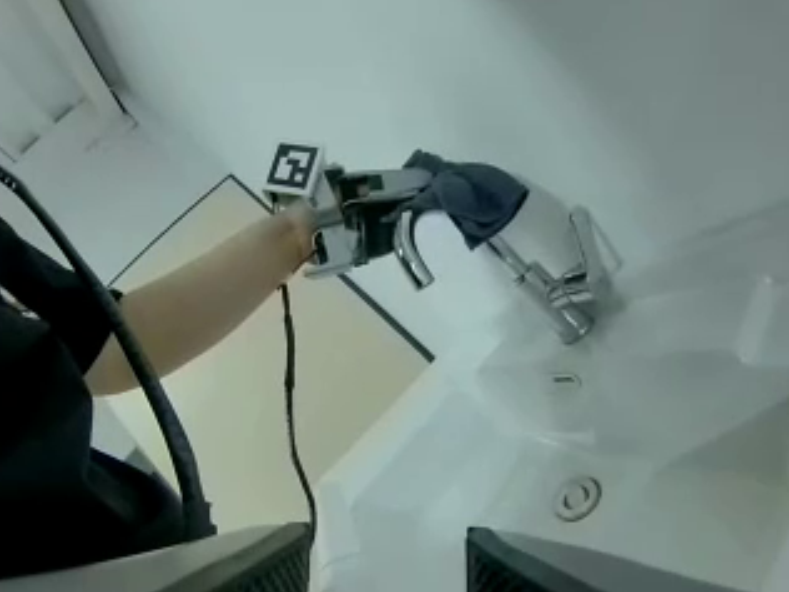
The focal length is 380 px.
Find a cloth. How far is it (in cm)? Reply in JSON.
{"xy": [483, 198], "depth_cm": 41.2}
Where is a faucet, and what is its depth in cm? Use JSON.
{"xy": [565, 300], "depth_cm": 42.4}
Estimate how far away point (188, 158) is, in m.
1.60
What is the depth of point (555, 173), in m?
0.37
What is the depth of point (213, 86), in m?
0.83
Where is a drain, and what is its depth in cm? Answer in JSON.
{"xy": [578, 500], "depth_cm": 43.5}
